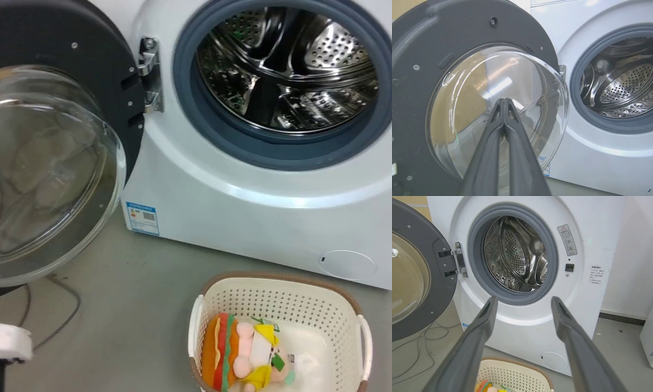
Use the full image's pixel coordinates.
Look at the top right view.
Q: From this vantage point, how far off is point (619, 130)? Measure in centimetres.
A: It's 48.2 centimetres away.
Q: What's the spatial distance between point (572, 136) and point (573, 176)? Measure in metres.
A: Approximately 0.208 metres.
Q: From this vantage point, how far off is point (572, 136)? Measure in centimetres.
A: Its depth is about 52.2 centimetres.
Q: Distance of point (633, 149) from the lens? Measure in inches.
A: About 19.3 inches from the camera.
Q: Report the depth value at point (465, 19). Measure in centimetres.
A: Close to 18.2 centimetres.
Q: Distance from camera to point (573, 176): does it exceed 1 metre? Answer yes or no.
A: no
